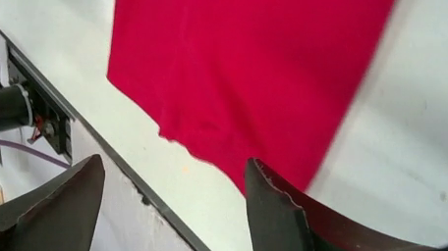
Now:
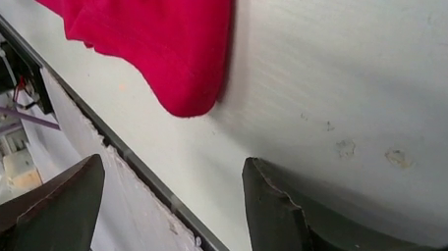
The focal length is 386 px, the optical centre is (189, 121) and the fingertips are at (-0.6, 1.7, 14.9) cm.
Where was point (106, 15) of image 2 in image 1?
[219, 144]
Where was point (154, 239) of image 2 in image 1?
out of view
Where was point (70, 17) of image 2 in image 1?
[170, 126]
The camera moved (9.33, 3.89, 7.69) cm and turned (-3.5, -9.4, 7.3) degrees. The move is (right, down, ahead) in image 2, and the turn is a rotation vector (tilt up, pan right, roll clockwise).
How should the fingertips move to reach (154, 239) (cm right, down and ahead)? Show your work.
Same point in image 1: out of view, so can't triangulate
Depth by eye ≈ 30.7 cm
Right of the camera = (x - centre x) * depth / focal length = (154 - 189) * 30.7 / 386 = -2.8 cm
Down from the camera = (y - centre y) * depth / focal length = (239 - 121) * 30.7 / 386 = 9.4 cm
From the fingertips = (right, down, depth) - fingertips = (-2.8, 9.4, 30.7) - (-0.6, 1.7, 14.9) = (-2.2, 7.7, 15.8) cm
Between the fingers? no
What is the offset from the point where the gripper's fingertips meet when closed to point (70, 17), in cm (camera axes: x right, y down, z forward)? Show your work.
Same point in image 1: (170, 126)
Lens distortion: small
With the camera's turn undone = (170, 126) rotated by (3.5, 9.4, -7.3) degrees = (233, 101)
Parallax in x = 233 - 70 = 163 px
Pixels from centre = 233 - 189 = 44 px
Depth = (focal length * move right - pixels from centre * move ahead) / parallax = (386 * 9.33 - 44 * 7.69) / 163 = (3601.38 - 338.36) / 163 = 3263.02 / 163 = 20.0 cm
Right of the camera = (x - centre x) * depth / focal length = (70 - 189) * 20.0 / 386 = -6.2 cm
Down from the camera = (y - centre y) * depth / focal length = (17 - 121) * 20.0 / 386 = -5.4 cm
From the fingertips = (right, down, depth) - fingertips = (-6.2, -5.4, 20.0) - (-0.6, 1.7, 14.9) = (-5.6, -7.1, 5.1) cm
Between the fingers? no
